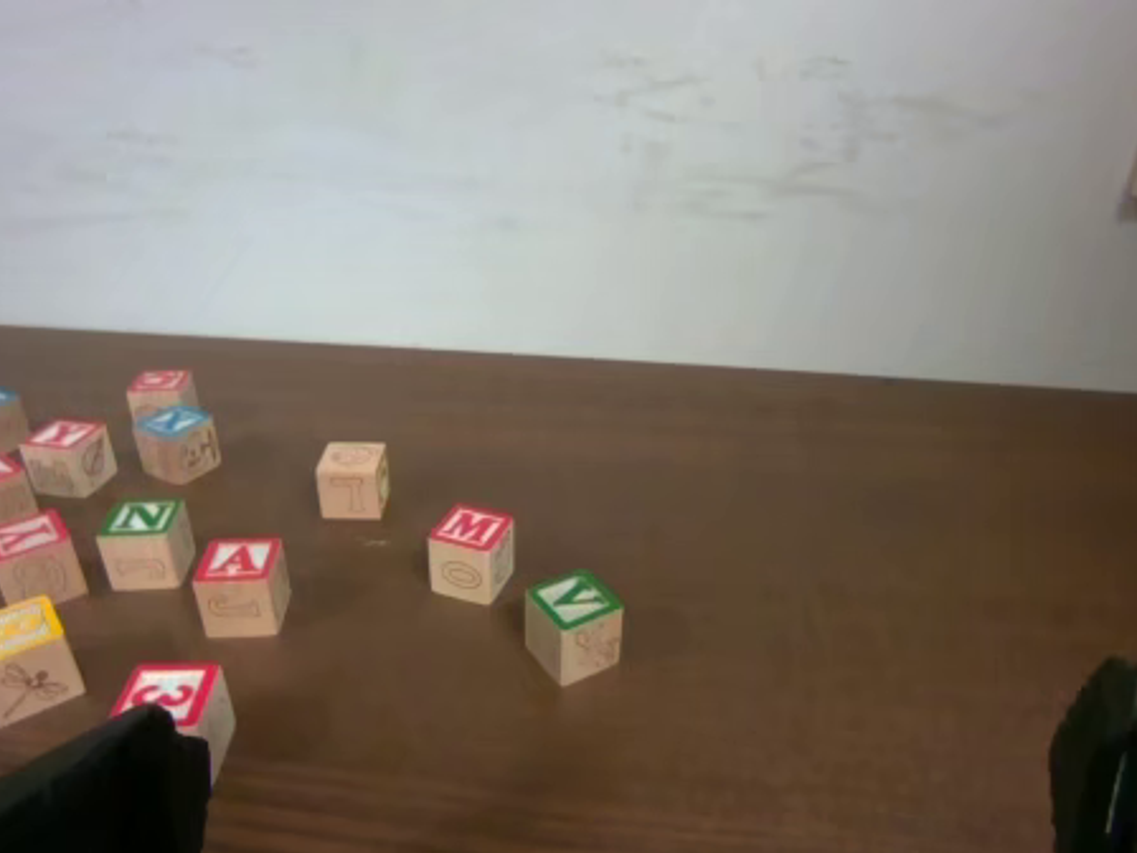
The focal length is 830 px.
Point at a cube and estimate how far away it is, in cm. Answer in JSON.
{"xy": [239, 582], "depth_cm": 34.0}
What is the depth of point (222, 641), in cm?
35.0
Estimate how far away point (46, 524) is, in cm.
36.4
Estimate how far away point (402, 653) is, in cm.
34.8
